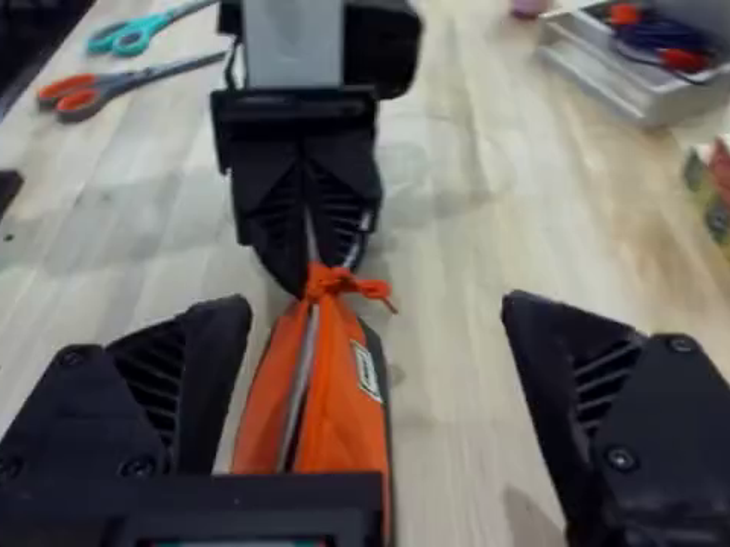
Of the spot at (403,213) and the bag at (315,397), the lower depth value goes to the bag at (315,397).
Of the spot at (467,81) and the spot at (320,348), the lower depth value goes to the spot at (320,348).
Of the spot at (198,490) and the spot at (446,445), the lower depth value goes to the spot at (198,490).
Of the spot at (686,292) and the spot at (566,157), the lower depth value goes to the spot at (686,292).
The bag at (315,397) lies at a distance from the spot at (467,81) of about 45.7 centimetres.
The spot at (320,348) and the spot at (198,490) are 16.6 centimetres apart.
